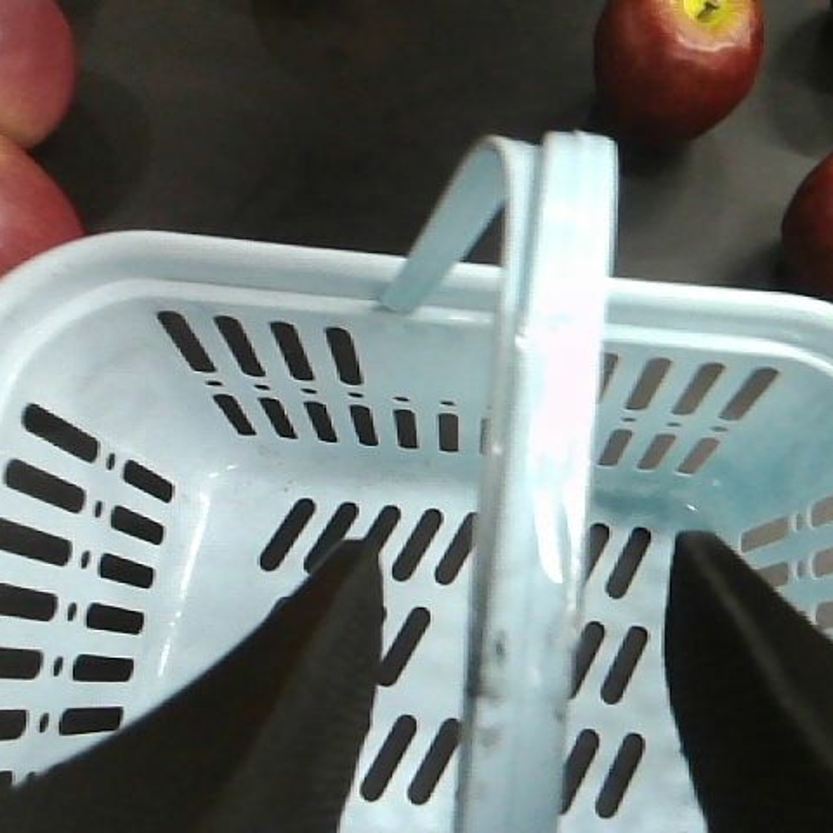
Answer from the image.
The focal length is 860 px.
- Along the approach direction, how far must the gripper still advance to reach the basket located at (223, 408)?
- about 199 mm
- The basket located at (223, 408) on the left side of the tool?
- yes
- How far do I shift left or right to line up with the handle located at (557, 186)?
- 5 mm to the right
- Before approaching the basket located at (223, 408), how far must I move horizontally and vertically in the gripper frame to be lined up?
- 113 mm to the left and 56 mm down
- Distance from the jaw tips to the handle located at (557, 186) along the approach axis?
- about 38 mm
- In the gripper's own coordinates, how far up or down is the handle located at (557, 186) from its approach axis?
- 51 mm up
